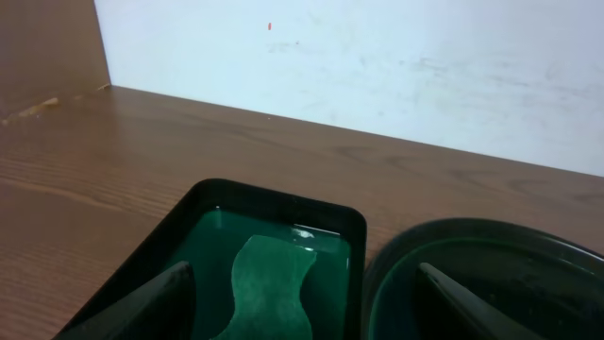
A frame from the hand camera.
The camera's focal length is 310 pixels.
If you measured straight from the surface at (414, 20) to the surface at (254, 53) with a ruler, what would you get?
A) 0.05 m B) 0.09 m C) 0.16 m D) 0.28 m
D
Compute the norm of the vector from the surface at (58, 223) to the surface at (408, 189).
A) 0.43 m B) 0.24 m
A
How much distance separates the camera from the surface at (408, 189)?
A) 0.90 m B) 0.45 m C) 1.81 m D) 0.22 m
B
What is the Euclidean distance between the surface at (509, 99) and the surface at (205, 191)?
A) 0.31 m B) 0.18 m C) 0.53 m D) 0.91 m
C
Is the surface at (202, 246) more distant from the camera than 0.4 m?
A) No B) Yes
A
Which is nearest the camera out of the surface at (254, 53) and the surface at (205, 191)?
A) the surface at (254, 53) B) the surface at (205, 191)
B
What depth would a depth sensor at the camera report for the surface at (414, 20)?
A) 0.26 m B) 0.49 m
B
